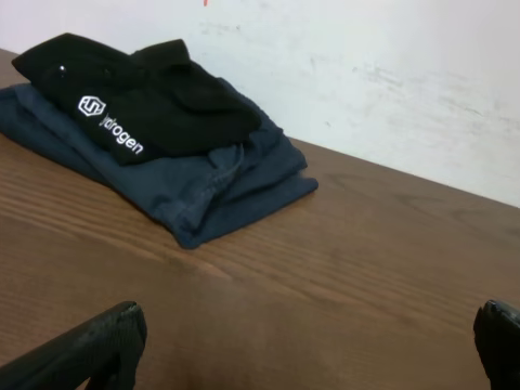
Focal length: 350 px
claw alignment to the white logo at <91, 106> (inches): left: 8.4, then up: 0.0
TCP to the white logo at <91, 106> along tool axis (inches): 10.6
